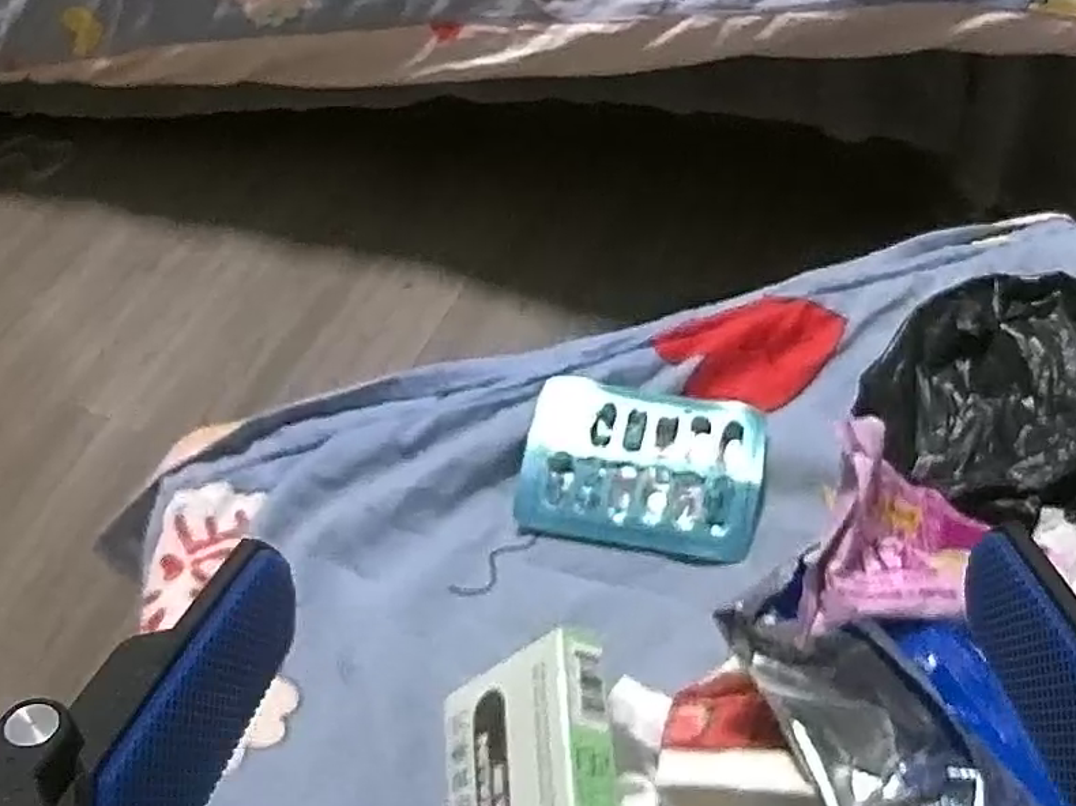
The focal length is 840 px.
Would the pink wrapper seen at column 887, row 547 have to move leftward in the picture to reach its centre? yes
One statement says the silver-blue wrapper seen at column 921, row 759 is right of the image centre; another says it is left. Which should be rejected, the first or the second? the second
